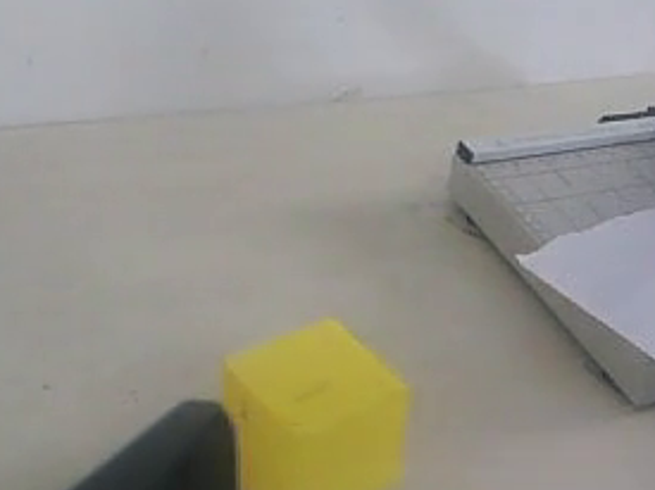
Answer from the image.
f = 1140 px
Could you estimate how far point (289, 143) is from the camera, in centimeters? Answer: Roughly 80.8 centimeters
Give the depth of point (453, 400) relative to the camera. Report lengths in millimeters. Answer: Roughly 603 millimeters
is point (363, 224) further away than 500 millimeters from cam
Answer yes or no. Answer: Yes
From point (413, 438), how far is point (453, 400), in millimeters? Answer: Roughly 38 millimeters
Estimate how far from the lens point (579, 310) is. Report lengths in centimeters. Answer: Roughly 61.8 centimeters
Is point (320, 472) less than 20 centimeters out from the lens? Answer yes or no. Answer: No
